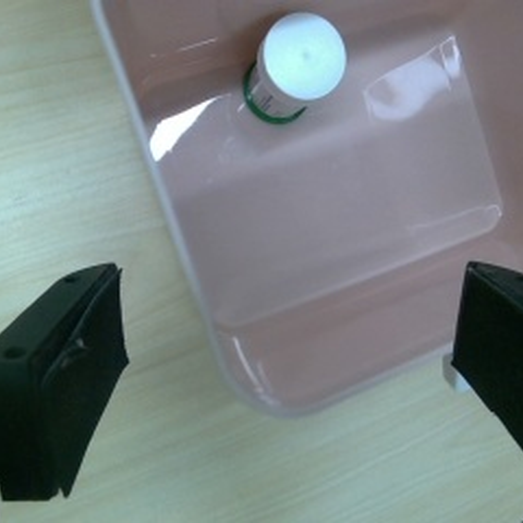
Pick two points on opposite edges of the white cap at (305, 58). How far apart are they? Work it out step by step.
Physical size ≈ 3.8 cm
Edge pixels: (271, 28), (336, 84)
Size in pixels = √((336 - 271)² + (84 - 28)²) = 86 px
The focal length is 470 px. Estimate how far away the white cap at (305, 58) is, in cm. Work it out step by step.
Depth = focal length · physical size / size in pixels = 470 · 3.8 / 86 = 20.8 cm
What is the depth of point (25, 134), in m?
0.244
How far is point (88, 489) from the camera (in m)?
0.260
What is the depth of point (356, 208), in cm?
28.3
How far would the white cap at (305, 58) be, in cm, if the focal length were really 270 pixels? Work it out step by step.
Depth = focal length · physical size / size in pixels = 270 · 3.8 / 86 = 11.9 cm
